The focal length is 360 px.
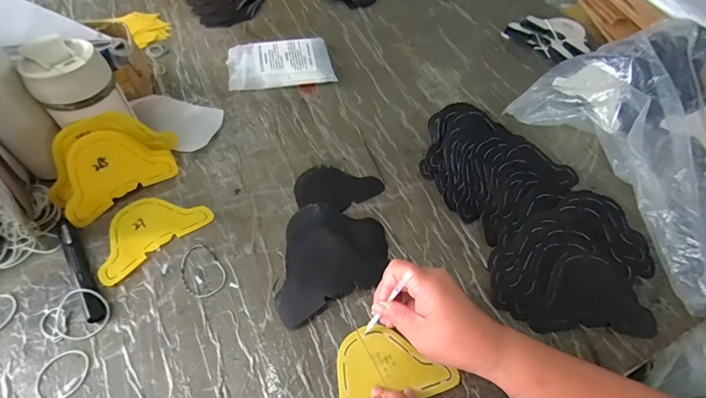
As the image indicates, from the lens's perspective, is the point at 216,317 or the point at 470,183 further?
the point at 470,183

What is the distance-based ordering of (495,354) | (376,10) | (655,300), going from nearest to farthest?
1. (495,354)
2. (655,300)
3. (376,10)

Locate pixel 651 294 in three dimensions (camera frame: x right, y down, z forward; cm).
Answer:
(35.3, 11.3, 42.7)

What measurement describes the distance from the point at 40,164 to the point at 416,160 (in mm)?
500

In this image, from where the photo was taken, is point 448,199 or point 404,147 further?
point 404,147

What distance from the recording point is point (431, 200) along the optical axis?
1.627ft

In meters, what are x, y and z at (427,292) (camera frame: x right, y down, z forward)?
(0.065, 0.081, 0.316)

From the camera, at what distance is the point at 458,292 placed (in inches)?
12.70

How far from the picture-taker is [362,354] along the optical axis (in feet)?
1.24

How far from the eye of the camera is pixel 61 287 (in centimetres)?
40.5

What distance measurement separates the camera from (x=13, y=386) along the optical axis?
349mm

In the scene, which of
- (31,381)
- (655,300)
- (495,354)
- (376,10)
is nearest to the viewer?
(495,354)

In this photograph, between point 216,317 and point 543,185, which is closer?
point 216,317

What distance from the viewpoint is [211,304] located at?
15.91 inches

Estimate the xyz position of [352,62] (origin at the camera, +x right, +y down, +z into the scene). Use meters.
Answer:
(-0.001, -0.246, 0.655)

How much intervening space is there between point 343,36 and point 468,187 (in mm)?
400

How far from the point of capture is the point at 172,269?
42.4 centimetres

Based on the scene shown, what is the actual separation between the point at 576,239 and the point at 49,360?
23.05 inches

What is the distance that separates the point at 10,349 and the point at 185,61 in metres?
0.48

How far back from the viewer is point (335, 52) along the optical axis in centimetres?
67.0

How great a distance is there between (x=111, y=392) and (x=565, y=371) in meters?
0.42

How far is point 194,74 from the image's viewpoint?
24.13 inches

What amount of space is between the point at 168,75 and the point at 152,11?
0.20 metres
